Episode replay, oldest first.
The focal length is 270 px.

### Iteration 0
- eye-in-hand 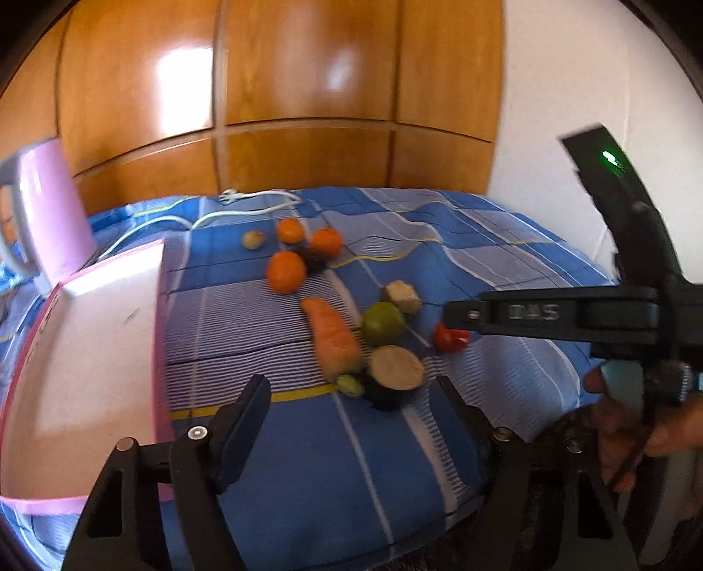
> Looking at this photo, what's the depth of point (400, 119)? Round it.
51 centimeters
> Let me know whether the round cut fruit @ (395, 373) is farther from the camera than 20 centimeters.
No

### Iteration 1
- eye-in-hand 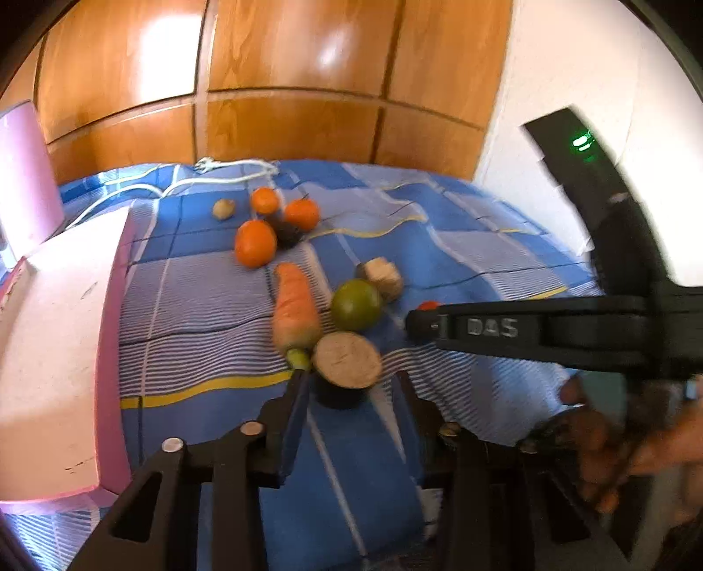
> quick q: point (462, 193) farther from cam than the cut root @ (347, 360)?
Yes
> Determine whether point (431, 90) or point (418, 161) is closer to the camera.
Point (431, 90)
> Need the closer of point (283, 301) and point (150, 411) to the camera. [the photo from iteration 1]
Point (150, 411)

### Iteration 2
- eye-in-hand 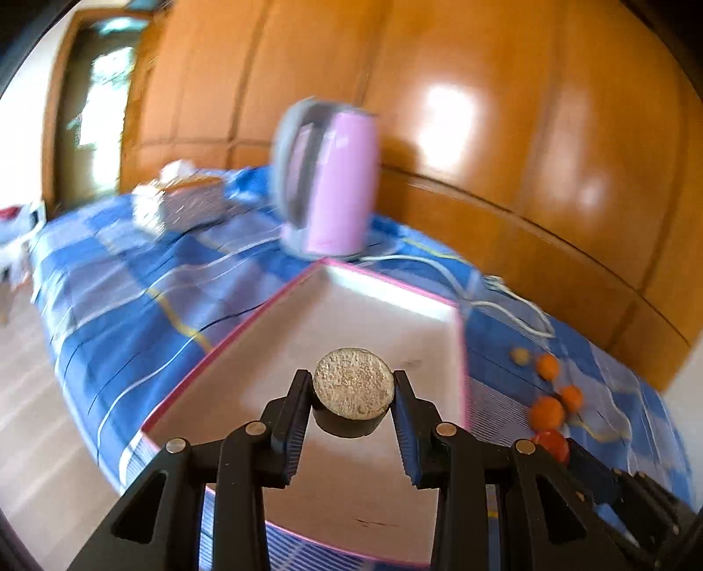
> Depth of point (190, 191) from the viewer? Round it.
38 centimeters
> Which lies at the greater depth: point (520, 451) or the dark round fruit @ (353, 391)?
The dark round fruit @ (353, 391)
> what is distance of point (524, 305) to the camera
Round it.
44 centimeters
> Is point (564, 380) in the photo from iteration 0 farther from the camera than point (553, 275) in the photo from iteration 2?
No
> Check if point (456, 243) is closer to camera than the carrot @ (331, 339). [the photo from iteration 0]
No

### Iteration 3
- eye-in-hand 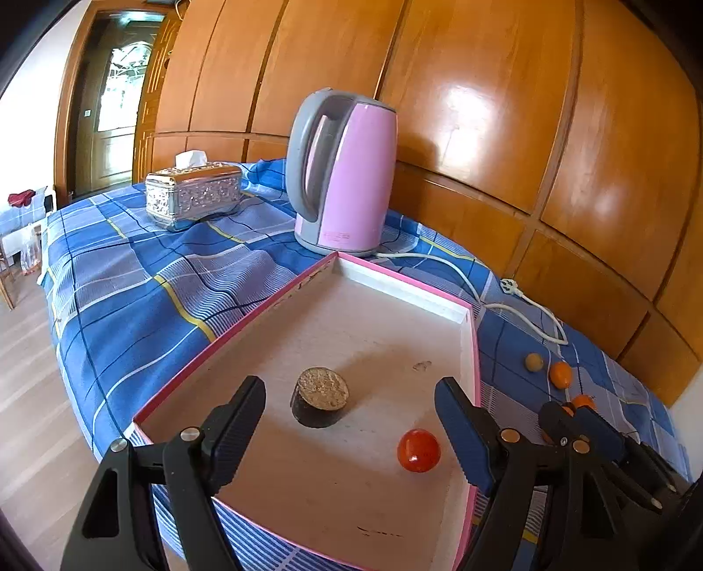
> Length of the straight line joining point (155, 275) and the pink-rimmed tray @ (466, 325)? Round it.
37 centimeters
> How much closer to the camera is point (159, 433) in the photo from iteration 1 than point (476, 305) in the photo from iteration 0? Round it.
5 centimeters
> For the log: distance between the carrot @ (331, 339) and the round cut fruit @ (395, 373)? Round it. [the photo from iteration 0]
5 centimeters
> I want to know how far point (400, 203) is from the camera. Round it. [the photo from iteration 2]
54 centimeters
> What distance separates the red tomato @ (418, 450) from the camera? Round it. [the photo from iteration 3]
14 centimeters
